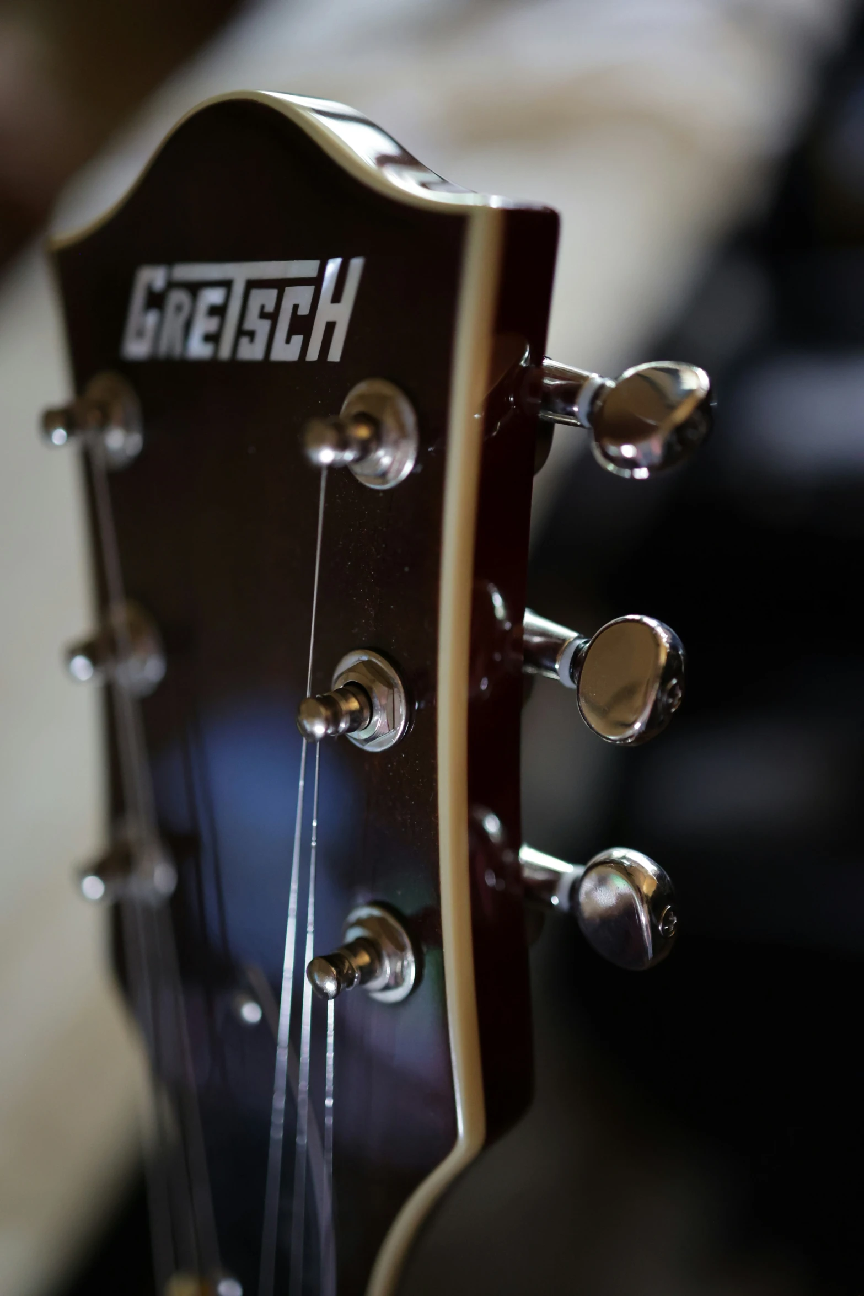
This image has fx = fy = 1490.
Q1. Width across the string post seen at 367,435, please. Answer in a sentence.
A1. The true width of the string post seen at 367,435 is 1.6 cm.

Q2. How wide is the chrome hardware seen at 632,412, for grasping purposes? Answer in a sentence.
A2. Side to side, the width of the chrome hardware seen at 632,412 is about 1.5 cm.

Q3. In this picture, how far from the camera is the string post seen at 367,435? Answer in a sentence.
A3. The distance from the camera to the string post seen at 367,435 is 21.6 cm.

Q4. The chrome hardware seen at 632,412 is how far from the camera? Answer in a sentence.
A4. The chrome hardware seen at 632,412 sits 20.1 cm from the camera.

